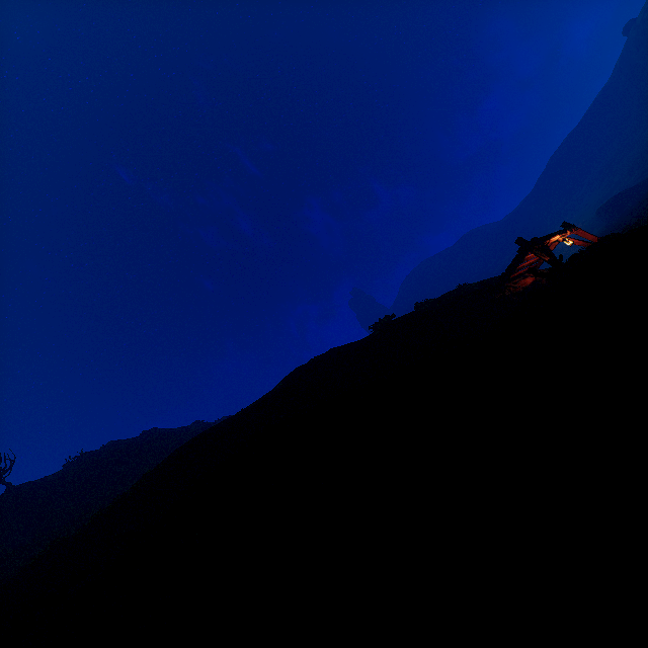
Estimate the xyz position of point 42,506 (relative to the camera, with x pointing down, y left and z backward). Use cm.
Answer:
(1319, 2036, -2339)

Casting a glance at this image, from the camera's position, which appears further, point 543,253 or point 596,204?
point 596,204

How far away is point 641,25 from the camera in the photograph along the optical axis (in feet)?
215

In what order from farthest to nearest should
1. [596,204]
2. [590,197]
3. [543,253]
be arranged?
[590,197] > [596,204] > [543,253]

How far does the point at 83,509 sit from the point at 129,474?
438 centimetres

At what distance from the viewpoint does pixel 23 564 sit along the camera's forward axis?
13297 millimetres

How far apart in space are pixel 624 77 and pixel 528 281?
9943 cm

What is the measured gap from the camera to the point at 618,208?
1861 inches

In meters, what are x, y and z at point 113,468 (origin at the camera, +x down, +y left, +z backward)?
(11.95, 17.40, -26.83)

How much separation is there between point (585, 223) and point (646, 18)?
1786 inches

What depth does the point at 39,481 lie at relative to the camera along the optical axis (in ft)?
86.3

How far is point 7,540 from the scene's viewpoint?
70.7 feet

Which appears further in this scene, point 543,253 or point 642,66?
point 642,66

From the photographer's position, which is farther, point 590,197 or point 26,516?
point 590,197

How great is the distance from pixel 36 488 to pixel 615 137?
398 feet

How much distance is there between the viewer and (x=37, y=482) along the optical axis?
26219mm

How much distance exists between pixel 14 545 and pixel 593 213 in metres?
88.8

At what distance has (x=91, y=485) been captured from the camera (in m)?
25.0

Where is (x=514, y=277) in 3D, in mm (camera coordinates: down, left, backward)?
(-2018, -8362, -14195)

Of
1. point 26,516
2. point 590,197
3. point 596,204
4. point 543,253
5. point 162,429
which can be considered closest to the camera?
point 543,253

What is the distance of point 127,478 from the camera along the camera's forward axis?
25.5 m

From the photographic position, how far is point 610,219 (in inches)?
1925

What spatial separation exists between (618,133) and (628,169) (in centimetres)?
2779
